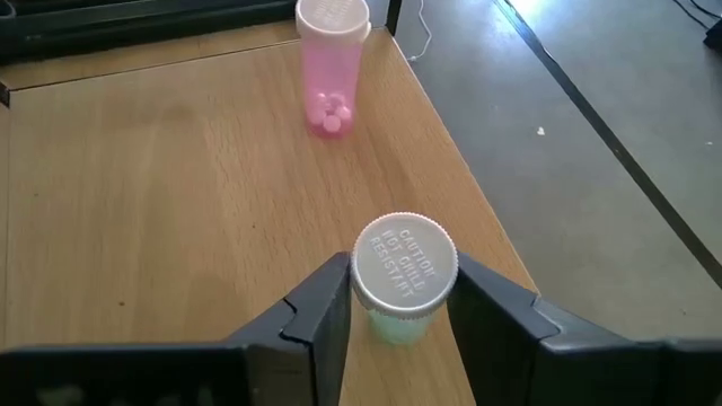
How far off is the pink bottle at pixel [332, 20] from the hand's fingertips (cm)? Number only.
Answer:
8.7
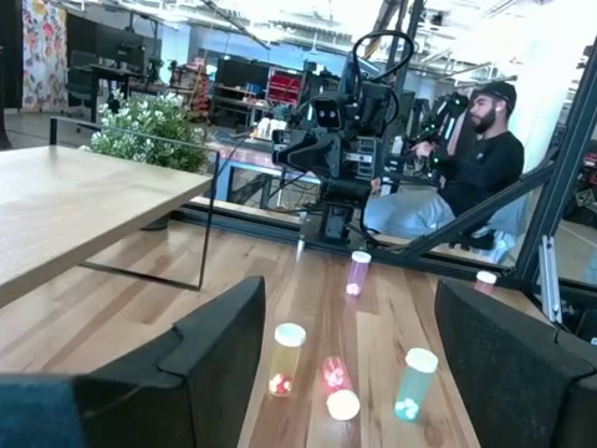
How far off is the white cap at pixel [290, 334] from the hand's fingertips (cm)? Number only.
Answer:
25.4
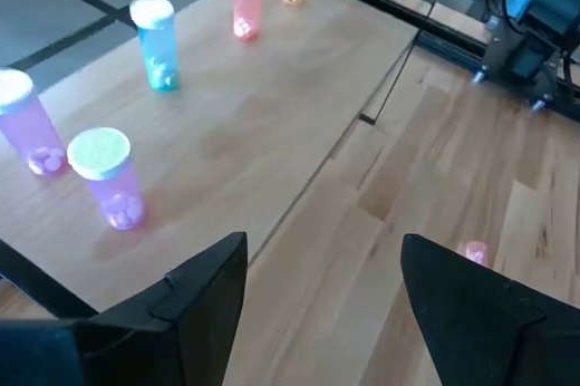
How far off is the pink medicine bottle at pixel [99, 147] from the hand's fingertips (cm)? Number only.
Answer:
12.2
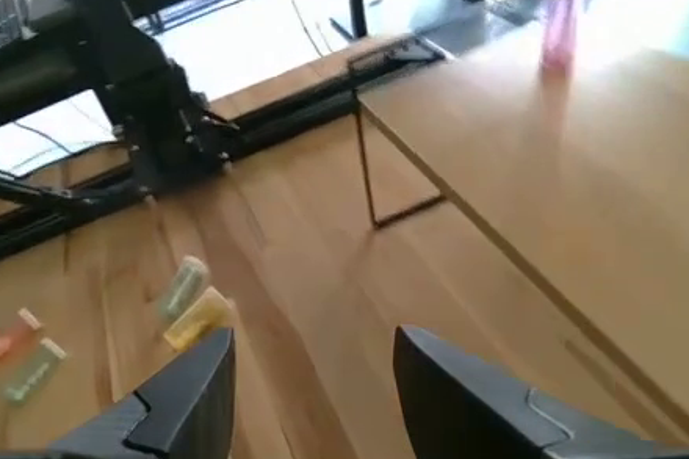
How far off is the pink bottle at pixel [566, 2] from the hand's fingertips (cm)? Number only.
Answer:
35.8
